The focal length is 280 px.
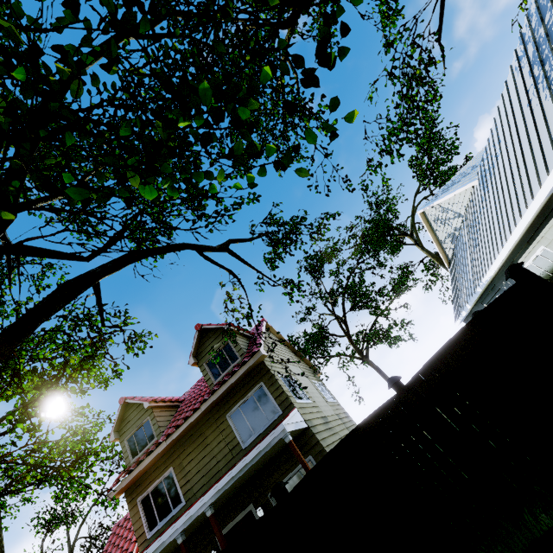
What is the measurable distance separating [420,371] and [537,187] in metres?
6.68

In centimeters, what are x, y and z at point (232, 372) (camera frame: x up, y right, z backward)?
(-393, -182, -1128)

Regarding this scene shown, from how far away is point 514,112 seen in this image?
8.76m

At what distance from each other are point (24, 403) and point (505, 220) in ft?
52.8

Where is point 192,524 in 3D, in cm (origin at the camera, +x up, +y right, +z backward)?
(-766, -260, -853)

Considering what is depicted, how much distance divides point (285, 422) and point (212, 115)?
8.28 meters

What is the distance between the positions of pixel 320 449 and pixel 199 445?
495cm

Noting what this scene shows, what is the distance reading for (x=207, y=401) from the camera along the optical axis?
10961 millimetres

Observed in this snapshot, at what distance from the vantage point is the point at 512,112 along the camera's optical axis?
881 cm

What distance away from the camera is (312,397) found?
12906mm

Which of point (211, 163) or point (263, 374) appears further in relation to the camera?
point (263, 374)

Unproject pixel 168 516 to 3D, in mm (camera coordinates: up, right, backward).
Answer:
(-9024, -4081, -10406)

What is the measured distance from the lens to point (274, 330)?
16.7 m

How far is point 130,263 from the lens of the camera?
6.34 meters

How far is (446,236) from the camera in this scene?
19.2 meters

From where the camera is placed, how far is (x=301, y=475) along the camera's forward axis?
9.20 m

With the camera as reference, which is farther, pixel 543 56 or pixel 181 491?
pixel 181 491

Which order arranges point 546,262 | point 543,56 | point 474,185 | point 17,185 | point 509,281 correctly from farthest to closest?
point 474,185
point 509,281
point 546,262
point 543,56
point 17,185

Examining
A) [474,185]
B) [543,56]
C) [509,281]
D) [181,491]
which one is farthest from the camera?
[474,185]

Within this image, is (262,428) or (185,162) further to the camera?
(262,428)

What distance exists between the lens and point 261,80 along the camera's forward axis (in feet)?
7.32

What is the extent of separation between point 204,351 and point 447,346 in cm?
1017

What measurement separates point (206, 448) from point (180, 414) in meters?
2.30
